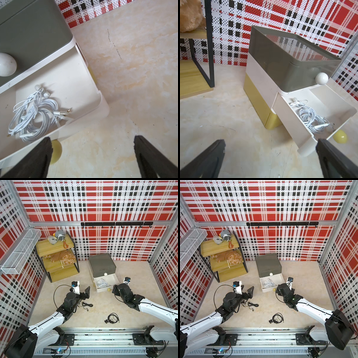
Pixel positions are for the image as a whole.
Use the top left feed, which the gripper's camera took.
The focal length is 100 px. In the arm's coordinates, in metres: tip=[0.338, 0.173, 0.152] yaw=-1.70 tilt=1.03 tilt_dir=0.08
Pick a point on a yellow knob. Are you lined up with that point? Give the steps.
Yellow knob: pixel (56, 150)
Spot straight below the gripper: (114, 147)
Gap right in the picture ~ -0.065 m
Gap up in the picture ~ -0.005 m
Picture right, in the arm's axes = (cos(yaw), sin(yaw)) = (cos(-1.70), sin(-1.70)) = (-0.129, -0.992)
Picture up, in the arm's axes = (-sin(yaw), cos(yaw)) = (0.992, -0.129)
Move = gap right * picture right + gap up * picture up = -0.065 * (-0.129, -0.992) + (-0.005) * (0.992, -0.129) = (0.003, 0.065) m
Goal = tip + move = (0.338, 0.173) + (0.003, 0.065) = (0.341, 0.238) m
Distance to move = sqrt(0.003**2 + 0.065**2) = 0.065 m
Lined up (within 0.02 m)? 0.065 >= 0.02, so no
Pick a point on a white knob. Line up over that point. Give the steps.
White knob: pixel (1, 63)
Spot straight below the gripper: (114, 147)
Gap right in the picture ~ -0.104 m
Gap up in the picture ~ 0.082 m
Picture right, in the arm's axes = (cos(yaw), sin(yaw)) = (cos(-1.70), sin(-1.70)) = (-0.129, -0.992)
Picture up, in the arm's axes = (-sin(yaw), cos(yaw)) = (0.992, -0.129)
Move = gap right * picture right + gap up * picture up = -0.104 * (-0.129, -0.992) + 0.082 * (0.992, -0.129) = (0.095, 0.093) m
Goal = tip + move = (0.338, 0.173) + (0.095, 0.093) = (0.433, 0.266) m
Distance to move = sqrt(0.095**2 + 0.093**2) = 0.133 m
Lined up before the move (within 0.02 m)? 0.133 >= 0.02, so no
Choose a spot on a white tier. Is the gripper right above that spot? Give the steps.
White tier: pixel (82, 74)
Spot straight below the gripper: (114, 147)
Gap right in the picture ~ -0.041 m
Gap up in the picture ~ 0.126 m
Picture right, in the arm's axes = (cos(yaw), sin(yaw)) = (cos(-1.70), sin(-1.70)) = (-0.129, -0.992)
Picture up, in the arm's axes = (-sin(yaw), cos(yaw)) = (0.992, -0.129)
Move = gap right * picture right + gap up * picture up = -0.041 * (-0.129, -0.992) + 0.126 * (0.992, -0.129) = (0.130, 0.024) m
Goal = tip + move = (0.338, 0.173) + (0.130, 0.024) = (0.468, 0.197) m
Distance to move = sqrt(0.130**2 + 0.024**2) = 0.132 m
Lined up (within 0.02 m)? 0.132 >= 0.02, so no
